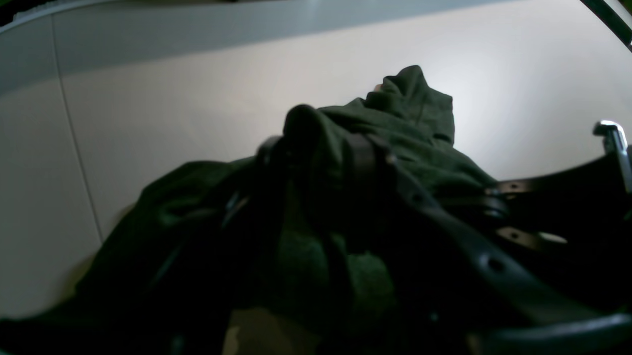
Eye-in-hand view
| the spot at pixel 196,34 depth from viewpoint | 0.295 m |
| the spot at pixel 30,47 depth from viewpoint | 0.244 m |
| the spot at pixel 513,85 depth from viewpoint | 0.368 m |
| the spot at pixel 140,25 depth from viewpoint | 0.283 m |
